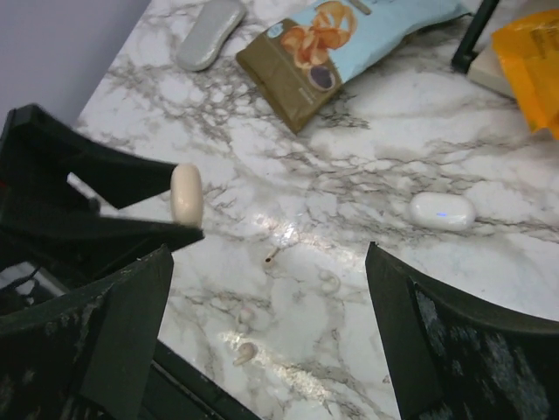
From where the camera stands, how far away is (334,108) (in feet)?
1.58

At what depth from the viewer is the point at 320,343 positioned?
0.39 m

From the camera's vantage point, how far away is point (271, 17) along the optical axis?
22.70 inches

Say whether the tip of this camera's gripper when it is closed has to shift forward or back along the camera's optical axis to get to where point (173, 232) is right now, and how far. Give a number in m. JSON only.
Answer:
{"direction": "forward", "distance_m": 0.092}

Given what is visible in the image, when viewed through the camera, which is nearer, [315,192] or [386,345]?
[386,345]

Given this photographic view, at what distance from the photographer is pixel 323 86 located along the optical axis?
1.461 feet

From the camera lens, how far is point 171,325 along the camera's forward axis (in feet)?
1.52

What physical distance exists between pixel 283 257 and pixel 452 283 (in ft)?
0.64

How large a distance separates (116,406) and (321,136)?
1.375ft

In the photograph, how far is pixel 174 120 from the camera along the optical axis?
579 millimetres

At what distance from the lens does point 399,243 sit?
1.298ft

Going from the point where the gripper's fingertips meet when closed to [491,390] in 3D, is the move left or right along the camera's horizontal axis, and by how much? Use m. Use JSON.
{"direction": "right", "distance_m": 0.045}

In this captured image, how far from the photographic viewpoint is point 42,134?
0.22 meters

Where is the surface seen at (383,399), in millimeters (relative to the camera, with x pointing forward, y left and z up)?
(353, -105, -195)

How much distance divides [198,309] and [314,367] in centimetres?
17.0

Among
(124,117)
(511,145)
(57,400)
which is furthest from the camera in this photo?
(124,117)

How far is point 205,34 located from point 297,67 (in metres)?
0.22

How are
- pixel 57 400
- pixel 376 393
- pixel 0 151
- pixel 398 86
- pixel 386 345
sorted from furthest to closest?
pixel 398 86
pixel 376 393
pixel 0 151
pixel 386 345
pixel 57 400

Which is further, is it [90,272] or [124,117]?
[124,117]

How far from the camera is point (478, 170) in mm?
391

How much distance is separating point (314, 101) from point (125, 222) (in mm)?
306

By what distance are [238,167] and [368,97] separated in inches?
8.11

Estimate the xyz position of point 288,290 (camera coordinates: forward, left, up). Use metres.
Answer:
(0.423, -0.008, -0.097)

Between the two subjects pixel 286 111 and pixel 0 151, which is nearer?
pixel 0 151

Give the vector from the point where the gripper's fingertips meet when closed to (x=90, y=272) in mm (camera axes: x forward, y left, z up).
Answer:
(79, 122, -21)

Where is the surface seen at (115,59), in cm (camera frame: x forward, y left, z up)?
(69.1, 33.8, 31.0)

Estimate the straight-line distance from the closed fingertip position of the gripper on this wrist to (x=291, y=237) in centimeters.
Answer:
29.5
